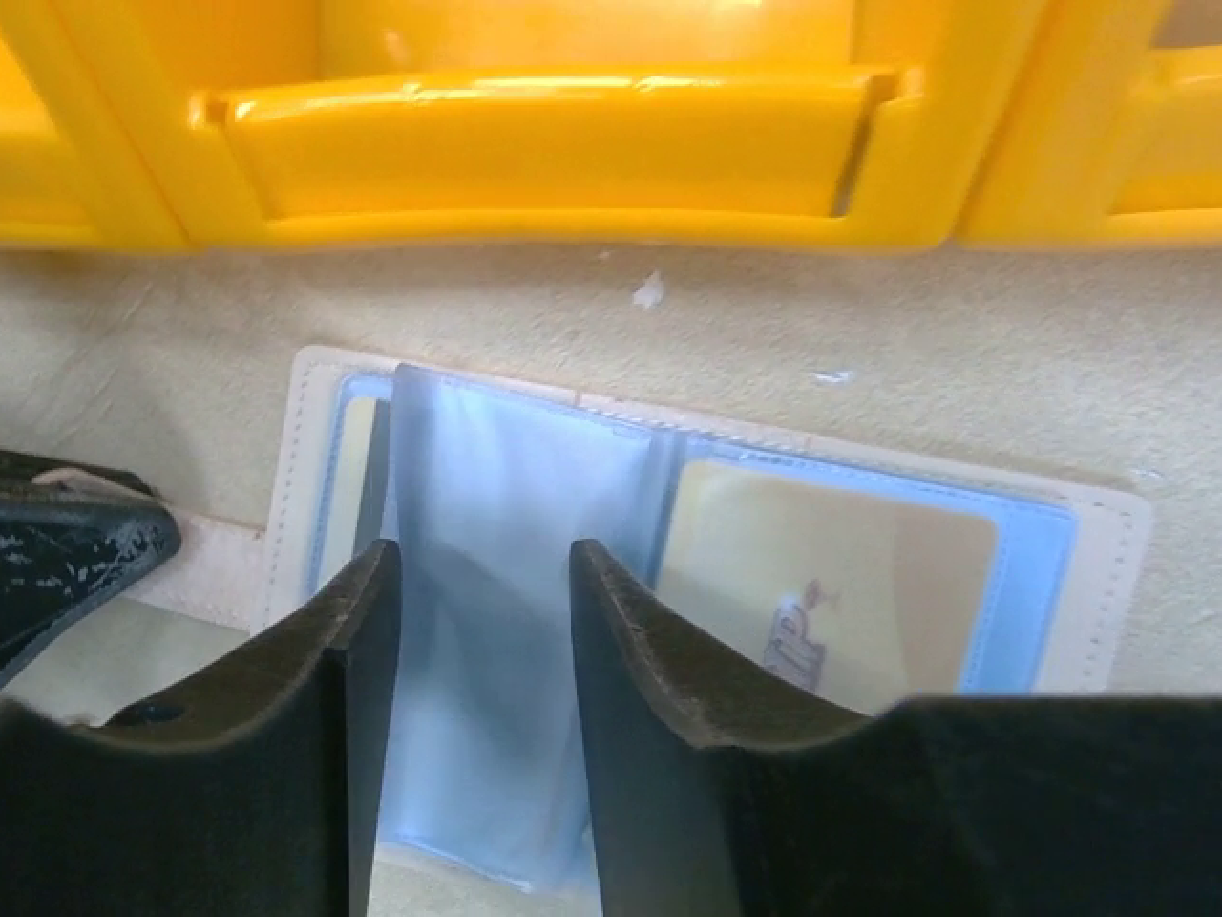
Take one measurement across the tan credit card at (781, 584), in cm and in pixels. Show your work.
Real span ≈ 5.7 cm
Edges: (664, 561), (972, 624)
Apparent span = √((972 − 664)² + (624 − 561)²) = 314 px
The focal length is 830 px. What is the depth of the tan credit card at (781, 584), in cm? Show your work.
Depth = focal length × real span / apparent span = 830 × 5.7 / 314 = 15.1 cm
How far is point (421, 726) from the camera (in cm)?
17.3
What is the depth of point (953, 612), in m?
0.151
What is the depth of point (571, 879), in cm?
16.9
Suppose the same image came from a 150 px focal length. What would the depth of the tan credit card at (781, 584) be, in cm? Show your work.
Depth = focal length × real span / apparent span = 150 × 5.7 / 314 = 2.7 cm
